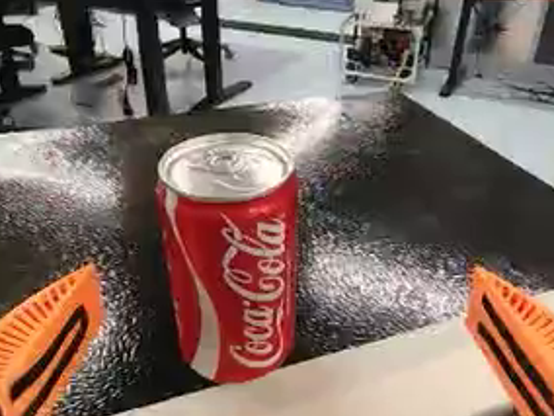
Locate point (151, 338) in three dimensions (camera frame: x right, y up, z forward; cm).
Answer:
(-6.6, -6.8, 25.0)

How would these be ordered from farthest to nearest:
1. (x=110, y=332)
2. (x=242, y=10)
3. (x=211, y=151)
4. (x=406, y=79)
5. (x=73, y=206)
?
(x=242, y=10)
(x=406, y=79)
(x=73, y=206)
(x=110, y=332)
(x=211, y=151)

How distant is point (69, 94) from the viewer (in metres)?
2.826

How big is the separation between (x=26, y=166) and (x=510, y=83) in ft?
11.110

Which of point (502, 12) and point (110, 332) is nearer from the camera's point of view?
point (110, 332)

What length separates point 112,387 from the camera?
22.6 cm

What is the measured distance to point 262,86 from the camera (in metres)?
2.932

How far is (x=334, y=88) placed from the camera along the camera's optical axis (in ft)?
9.614

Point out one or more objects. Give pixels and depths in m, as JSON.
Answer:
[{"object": "shiny red can", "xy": [231, 260], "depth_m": 0.182}]

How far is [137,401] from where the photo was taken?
221 millimetres

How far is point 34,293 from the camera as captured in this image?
0.277m

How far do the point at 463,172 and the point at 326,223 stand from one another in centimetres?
14.3

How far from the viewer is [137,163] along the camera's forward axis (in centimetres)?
41.1

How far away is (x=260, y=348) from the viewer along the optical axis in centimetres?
21.5

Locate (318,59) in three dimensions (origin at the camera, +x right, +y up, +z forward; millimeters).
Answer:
(309, 1106, 3416)

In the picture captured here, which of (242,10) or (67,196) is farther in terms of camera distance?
(242,10)

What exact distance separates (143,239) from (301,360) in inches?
5.62

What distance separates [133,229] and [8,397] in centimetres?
20.9
